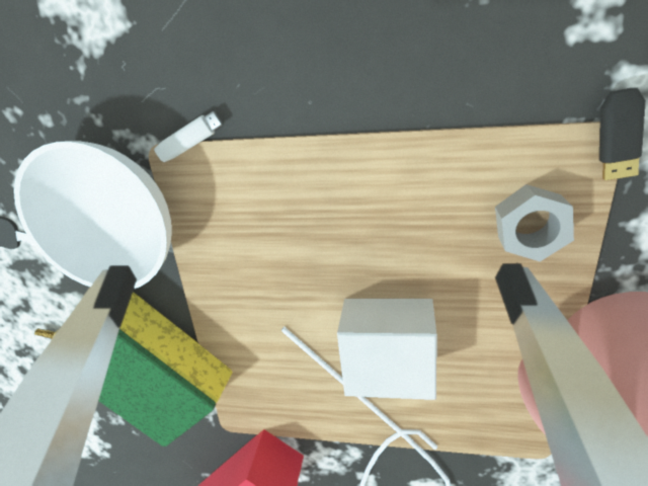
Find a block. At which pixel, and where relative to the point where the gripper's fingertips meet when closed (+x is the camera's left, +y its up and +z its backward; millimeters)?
[388,347], offset (-38, -50, -111)

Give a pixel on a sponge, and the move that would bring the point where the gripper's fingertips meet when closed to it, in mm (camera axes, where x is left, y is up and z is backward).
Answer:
[160,376], offset (105, -79, -151)

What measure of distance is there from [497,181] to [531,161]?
0.059 ft

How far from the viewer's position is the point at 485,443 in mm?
299

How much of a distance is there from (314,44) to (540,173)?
13.1 centimetres

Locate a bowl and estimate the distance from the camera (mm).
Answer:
(92, 211), 260 mm

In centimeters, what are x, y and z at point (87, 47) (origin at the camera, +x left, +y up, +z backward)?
(12.7, 10.5, -22.2)

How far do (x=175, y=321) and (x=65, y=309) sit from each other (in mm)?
90

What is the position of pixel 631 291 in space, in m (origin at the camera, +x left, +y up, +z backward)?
(-0.173, -0.027, -0.232)

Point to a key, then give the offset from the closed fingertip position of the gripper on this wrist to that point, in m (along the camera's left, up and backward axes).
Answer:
(11, 234), offset (0.214, 0.014, -0.166)

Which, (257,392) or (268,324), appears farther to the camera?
(257,392)

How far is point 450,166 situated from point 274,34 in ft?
0.36

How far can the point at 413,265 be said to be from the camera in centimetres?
24.5

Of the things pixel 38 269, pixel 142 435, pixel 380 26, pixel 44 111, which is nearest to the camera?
pixel 380 26

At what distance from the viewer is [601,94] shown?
0.19m

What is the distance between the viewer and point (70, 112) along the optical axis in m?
0.24

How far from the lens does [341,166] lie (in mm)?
225

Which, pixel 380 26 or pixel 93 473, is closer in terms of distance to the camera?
pixel 380 26

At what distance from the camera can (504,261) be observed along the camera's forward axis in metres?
0.23

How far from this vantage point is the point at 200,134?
22.3 centimetres

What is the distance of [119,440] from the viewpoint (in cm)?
37.7

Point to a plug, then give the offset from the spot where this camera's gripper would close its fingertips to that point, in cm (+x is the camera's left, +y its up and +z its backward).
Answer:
(187, 137), offset (7.2, 6.6, -10.6)

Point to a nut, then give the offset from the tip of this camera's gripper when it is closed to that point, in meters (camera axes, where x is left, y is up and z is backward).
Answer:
(543, 237), offset (-0.116, 0.011, -0.097)
